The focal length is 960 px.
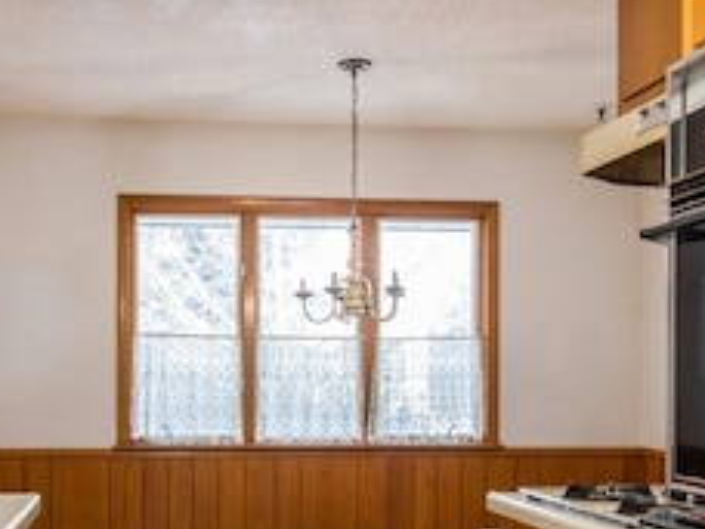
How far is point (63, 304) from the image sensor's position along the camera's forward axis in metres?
4.77

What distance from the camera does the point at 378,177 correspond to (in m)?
5.19

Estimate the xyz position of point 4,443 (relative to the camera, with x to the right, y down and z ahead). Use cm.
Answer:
(-176, 90, 462)

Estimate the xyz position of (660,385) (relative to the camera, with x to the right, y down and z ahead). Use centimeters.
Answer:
(158, 65, 516)

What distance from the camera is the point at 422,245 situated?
5.25 meters

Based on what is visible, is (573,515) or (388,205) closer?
(573,515)

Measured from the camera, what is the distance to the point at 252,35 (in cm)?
382

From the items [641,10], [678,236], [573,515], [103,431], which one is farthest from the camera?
[103,431]

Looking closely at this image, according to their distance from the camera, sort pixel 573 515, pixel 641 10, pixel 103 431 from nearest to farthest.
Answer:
1. pixel 573 515
2. pixel 641 10
3. pixel 103 431

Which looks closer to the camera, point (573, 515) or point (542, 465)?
point (573, 515)

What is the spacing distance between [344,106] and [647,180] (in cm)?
243

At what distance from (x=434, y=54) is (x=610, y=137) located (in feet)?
6.49

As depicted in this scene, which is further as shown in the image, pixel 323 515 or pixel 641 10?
pixel 323 515

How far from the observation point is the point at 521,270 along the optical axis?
5.27 meters

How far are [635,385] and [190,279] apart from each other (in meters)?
2.46

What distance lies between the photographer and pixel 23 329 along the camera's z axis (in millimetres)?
4708

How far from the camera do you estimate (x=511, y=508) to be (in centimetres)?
223

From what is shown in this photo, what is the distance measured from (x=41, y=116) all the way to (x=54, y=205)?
0.45 metres

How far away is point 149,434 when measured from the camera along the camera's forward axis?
4.81 metres

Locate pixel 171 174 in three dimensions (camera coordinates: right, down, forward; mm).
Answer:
(-943, -448, 4966)

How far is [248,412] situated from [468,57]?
2.02 meters

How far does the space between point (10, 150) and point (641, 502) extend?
374 centimetres

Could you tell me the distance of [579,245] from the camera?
5360 mm
